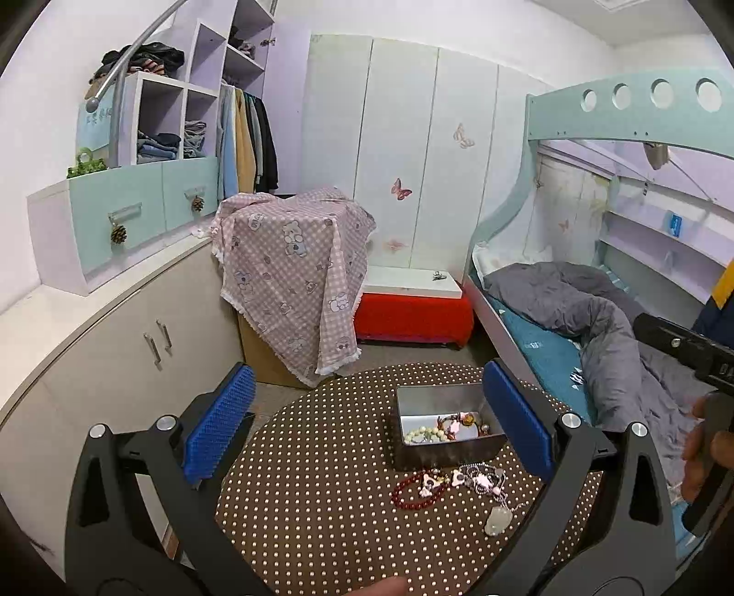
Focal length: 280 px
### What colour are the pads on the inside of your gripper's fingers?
Blue

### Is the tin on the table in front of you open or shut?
The tin is open, with beaded jewellery visible inside.

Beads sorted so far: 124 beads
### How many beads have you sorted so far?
124 beads

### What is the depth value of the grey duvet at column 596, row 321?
0.90 m

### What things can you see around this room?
I can see a bed with bedding, a spotted round table with a tin and beaded jewellery, a cloth-draped object, cabinets, shelves and hanging clothes.

